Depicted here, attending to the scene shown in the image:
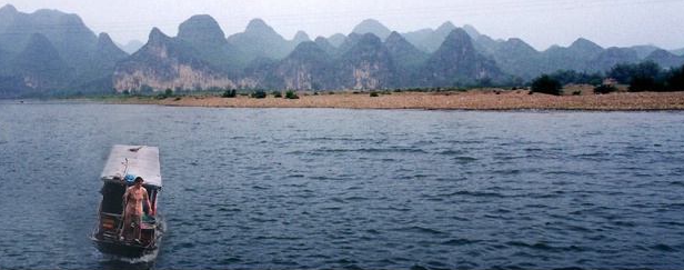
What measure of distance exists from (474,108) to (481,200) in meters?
48.3

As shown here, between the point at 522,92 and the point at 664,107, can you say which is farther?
the point at 522,92

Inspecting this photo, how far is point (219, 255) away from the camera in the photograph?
1210 cm

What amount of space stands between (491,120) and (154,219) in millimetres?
39773

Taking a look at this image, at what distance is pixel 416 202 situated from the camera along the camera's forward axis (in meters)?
17.0

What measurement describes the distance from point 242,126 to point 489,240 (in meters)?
40.1

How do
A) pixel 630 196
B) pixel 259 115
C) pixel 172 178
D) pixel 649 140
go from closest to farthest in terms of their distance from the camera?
pixel 630 196 < pixel 172 178 < pixel 649 140 < pixel 259 115

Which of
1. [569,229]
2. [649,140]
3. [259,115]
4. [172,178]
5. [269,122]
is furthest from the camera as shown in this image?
[259,115]

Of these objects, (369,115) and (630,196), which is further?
(369,115)

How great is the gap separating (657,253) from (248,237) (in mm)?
10034

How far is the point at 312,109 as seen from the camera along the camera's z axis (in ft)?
248

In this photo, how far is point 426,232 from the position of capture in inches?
533

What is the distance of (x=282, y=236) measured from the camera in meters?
13.5

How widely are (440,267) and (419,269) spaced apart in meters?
0.49

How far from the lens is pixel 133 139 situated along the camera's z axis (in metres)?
40.0

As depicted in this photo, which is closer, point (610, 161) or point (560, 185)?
point (560, 185)

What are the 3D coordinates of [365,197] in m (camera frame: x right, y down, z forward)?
(0.86, 2.24, 17.95)

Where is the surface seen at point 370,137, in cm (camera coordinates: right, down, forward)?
(209, 16, 3690)

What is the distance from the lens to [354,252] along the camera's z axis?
12069mm

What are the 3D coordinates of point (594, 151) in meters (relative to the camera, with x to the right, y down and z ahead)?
(14.00, 0.92, 27.61)

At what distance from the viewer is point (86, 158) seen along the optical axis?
29.3 m

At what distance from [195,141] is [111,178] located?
78.1 feet

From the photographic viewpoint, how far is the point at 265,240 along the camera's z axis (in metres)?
13.2
